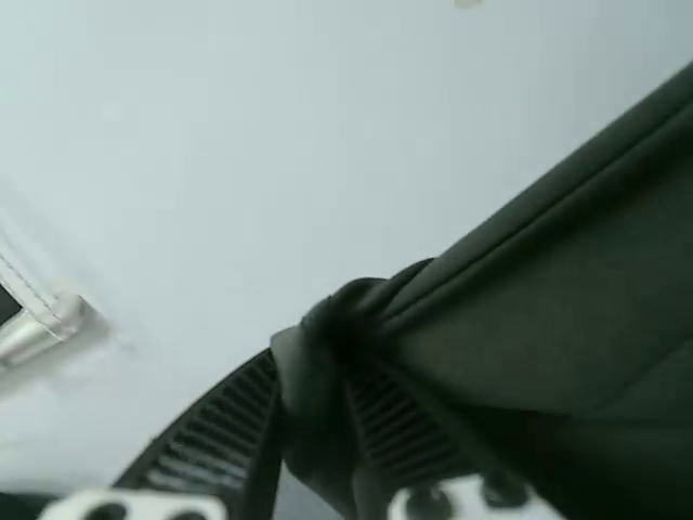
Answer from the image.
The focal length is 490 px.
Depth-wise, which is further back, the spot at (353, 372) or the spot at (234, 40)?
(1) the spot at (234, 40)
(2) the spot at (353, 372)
(1) the spot at (234, 40)
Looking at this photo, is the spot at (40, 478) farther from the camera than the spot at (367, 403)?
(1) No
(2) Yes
(2) Yes
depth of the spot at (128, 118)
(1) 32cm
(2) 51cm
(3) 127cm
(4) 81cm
(2) 51cm
